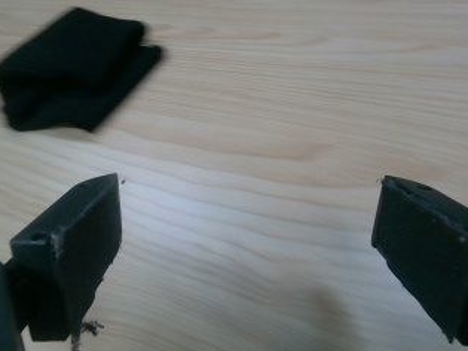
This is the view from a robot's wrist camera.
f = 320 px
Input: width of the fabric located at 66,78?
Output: 10.5 cm, roughly.
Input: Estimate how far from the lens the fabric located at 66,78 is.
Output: It's about 19.1 cm away.
